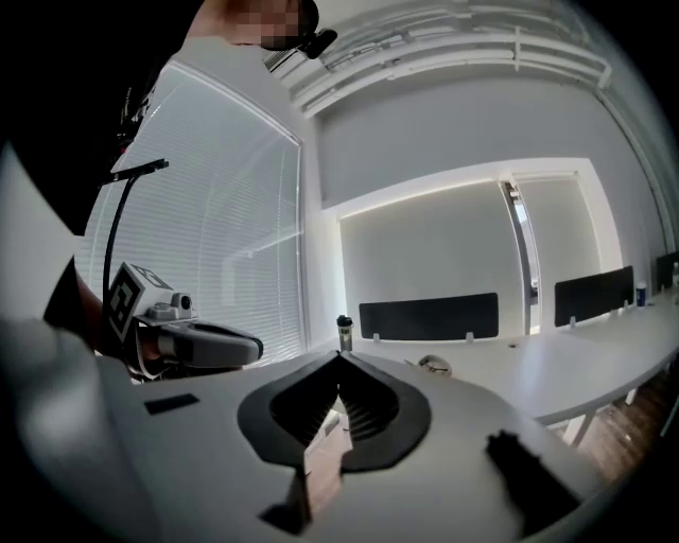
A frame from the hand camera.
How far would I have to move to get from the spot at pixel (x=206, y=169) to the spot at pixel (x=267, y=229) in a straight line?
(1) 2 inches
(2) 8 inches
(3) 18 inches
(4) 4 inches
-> 3
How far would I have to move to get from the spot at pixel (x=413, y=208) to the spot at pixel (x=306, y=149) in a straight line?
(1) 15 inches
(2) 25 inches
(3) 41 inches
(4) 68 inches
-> 3
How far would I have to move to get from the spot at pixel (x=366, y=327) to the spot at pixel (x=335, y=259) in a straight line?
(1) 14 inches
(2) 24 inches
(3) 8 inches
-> 2
